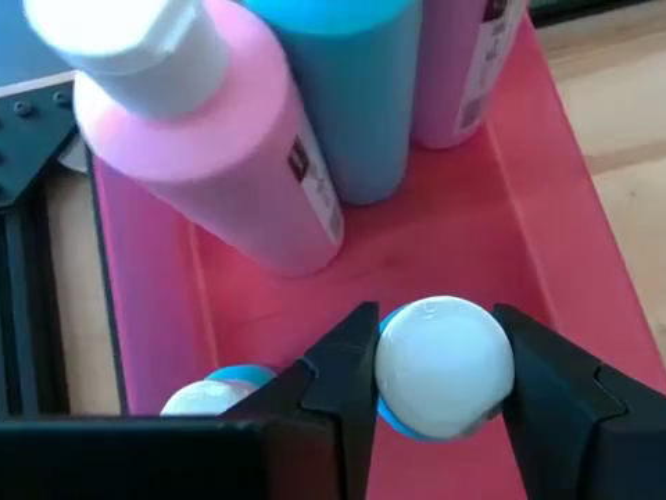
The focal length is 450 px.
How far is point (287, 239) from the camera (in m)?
0.161
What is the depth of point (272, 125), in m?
0.102
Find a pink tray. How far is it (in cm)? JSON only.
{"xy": [532, 181], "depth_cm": 22.5}
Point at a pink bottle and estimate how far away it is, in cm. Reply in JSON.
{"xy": [225, 153], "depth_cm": 9.8}
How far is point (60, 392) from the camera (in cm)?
21.3
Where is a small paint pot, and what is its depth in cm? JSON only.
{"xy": [441, 368], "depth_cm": 8.6}
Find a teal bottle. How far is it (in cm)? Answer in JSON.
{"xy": [350, 84], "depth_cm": 12.5}
